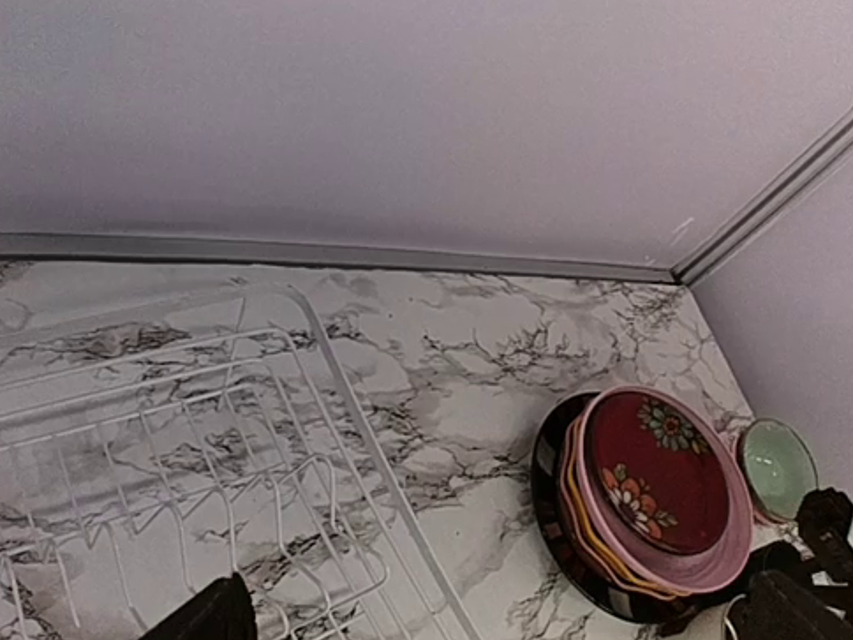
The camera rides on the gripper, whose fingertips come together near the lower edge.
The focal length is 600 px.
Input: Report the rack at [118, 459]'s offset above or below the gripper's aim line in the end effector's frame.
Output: 131 millimeters down.
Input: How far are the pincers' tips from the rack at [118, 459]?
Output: About 332 millimeters.
